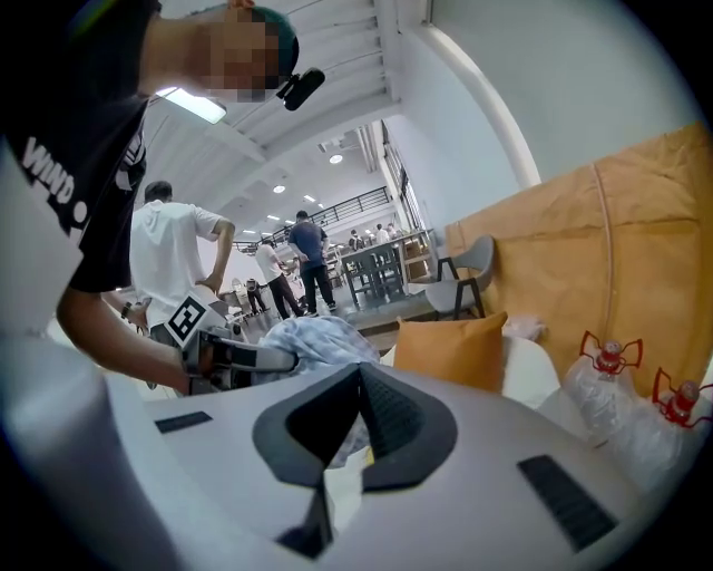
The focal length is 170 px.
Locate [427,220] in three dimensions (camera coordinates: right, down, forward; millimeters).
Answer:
(1140, -1014, 2534)

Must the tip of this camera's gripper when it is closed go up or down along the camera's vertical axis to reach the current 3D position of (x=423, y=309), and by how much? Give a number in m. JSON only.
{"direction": "down", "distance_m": 0.234}

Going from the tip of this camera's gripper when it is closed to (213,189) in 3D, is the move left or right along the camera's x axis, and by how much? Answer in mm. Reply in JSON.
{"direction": "left", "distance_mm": 2424}

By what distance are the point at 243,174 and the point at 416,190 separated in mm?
2764

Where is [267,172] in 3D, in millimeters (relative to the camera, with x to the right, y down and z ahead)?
(-1335, -1651, 2085)

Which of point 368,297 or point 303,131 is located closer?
point 303,131

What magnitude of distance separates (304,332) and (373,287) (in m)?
2.355

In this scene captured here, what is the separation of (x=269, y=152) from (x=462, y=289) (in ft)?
9.184

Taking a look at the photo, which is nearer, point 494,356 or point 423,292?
point 494,356

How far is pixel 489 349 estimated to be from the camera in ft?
1.205

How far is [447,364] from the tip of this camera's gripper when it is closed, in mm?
423

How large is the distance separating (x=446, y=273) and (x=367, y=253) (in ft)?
3.962

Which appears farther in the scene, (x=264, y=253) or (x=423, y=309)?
(x=264, y=253)

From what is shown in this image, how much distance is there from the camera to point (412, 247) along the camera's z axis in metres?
2.978

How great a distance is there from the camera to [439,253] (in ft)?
6.335

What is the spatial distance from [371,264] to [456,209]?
1373 mm

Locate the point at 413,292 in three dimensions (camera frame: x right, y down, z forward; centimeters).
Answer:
(75.7, 13.6, 217.9)

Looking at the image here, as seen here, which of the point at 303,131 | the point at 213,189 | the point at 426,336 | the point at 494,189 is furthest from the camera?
the point at 213,189

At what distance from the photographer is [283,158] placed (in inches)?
76.82

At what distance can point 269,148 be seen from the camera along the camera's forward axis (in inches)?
72.09

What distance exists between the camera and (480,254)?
3.416 ft

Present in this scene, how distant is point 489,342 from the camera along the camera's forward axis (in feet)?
1.218

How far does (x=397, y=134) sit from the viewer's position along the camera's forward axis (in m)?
2.224

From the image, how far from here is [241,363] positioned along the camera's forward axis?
162 millimetres

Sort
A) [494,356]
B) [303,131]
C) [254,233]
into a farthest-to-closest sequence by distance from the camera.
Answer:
1. [254,233]
2. [303,131]
3. [494,356]

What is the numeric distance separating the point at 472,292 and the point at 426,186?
175.3 cm

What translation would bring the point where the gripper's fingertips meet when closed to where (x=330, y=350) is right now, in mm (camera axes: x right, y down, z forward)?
(-25, 28, 85)
